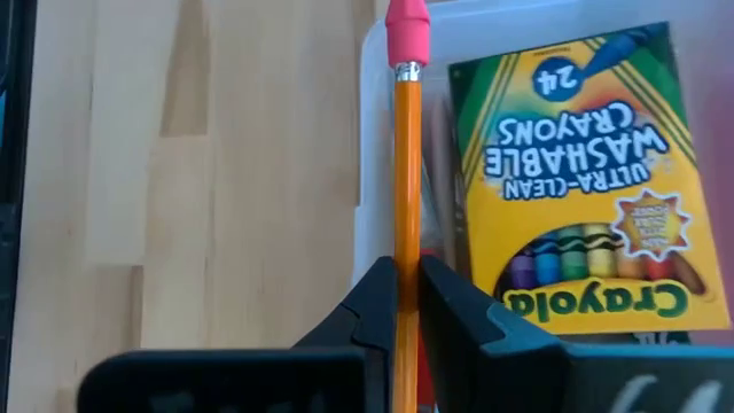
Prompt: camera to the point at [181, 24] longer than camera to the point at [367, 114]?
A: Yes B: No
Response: A

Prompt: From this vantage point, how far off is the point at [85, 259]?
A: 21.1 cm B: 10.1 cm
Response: A

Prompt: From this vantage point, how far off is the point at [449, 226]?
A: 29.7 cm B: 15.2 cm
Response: B

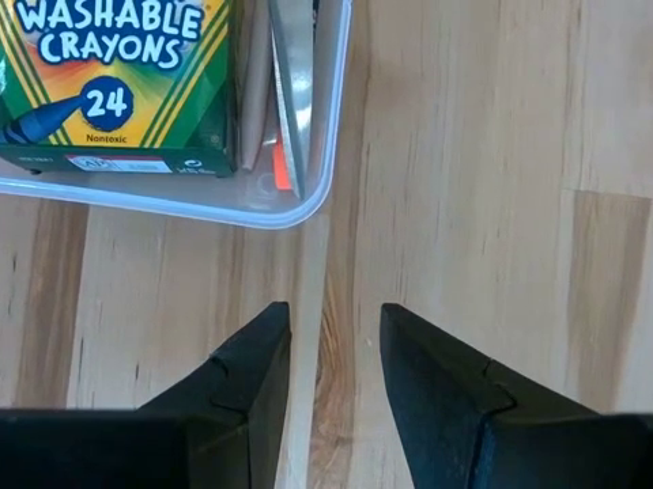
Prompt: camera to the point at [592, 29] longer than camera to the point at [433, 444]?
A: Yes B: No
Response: A

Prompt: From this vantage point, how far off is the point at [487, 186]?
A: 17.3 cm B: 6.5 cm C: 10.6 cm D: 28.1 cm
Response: A

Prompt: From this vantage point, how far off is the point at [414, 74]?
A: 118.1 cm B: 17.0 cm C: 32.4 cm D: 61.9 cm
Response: B

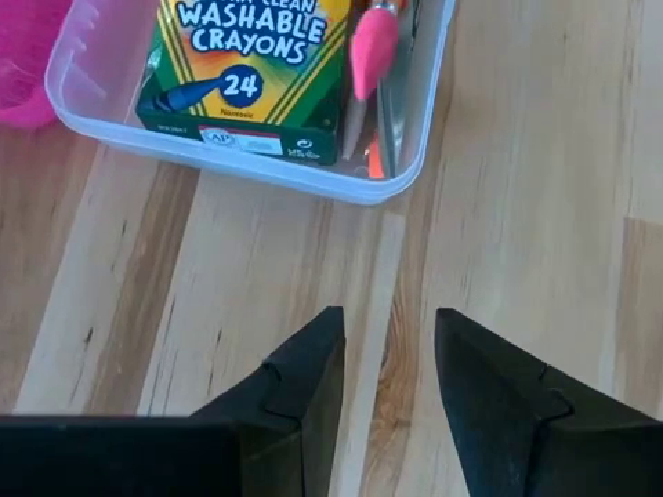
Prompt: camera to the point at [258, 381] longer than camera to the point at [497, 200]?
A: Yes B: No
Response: B

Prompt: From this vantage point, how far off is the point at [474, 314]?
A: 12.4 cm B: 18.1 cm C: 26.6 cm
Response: B

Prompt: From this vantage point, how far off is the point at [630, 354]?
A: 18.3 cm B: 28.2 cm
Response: A

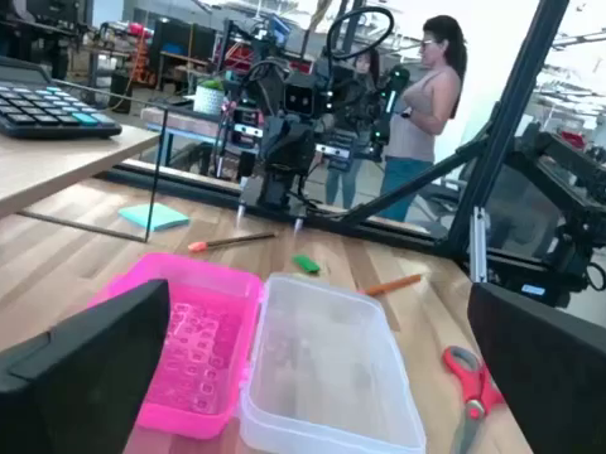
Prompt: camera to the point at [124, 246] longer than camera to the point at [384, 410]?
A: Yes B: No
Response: A

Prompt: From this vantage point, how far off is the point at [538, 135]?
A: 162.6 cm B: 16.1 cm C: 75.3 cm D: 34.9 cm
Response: C

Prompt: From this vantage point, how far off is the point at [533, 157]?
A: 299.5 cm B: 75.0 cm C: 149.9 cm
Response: B

